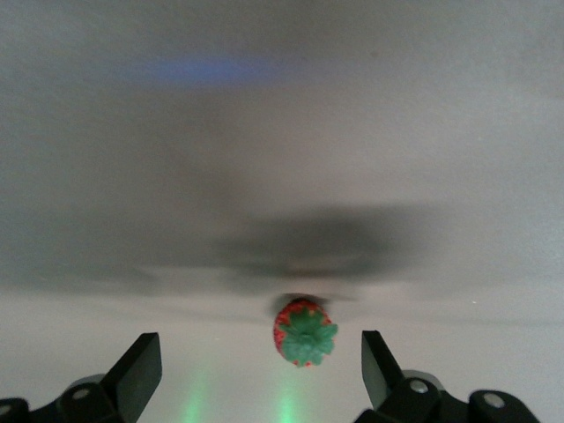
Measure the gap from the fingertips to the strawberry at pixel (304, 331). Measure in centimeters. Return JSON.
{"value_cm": 2.1}

